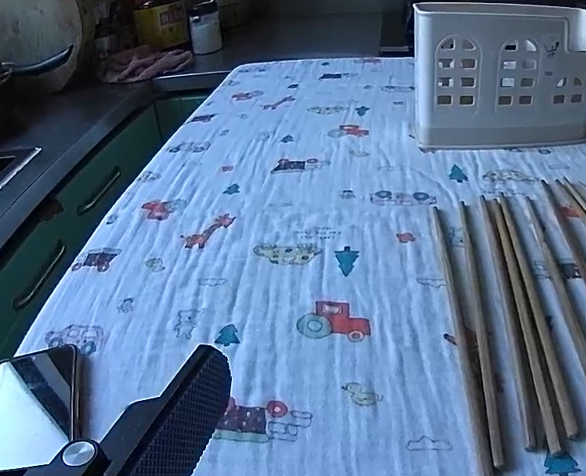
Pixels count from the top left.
distance pixel (378,59) to the patterned tablecloth at (302,273) = 21.1 in
camera range gap the patterned tablecloth at (302,273) over the phone at (32,406) = 3.2 in
the white utensil holder at (502,73) depth (from camera) = 16.3 in
pixel (301,83) z distance from camera = 27.3 in
dist the phone at (32,406) to pixel (430,136) = 16.9 in
pixel (414,218) / the white utensil holder at (502,73) distance = 7.0 in
distance to pixel (37,27) minus distance to pixel (430,136) = 13.1 in
viewer distance to pixel (96,55) = 35.8 in
